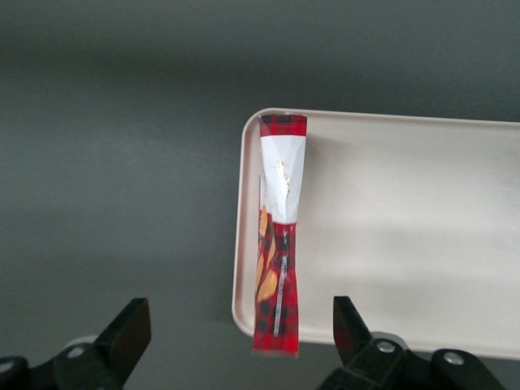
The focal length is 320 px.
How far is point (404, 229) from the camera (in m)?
0.36
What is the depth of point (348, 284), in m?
0.37
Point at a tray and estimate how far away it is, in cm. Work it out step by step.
Pixel: (409, 214)
Endpoints: (375, 330), (389, 115)
Apparent size = sqrt((389 - 375)**2 + (330 - 115)**2) = 215 px
Real size ~ 25.2 cm
Depth = focal length * real size / apparent size = 320 * 25.2 / 215 = 37.5 cm
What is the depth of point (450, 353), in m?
0.10
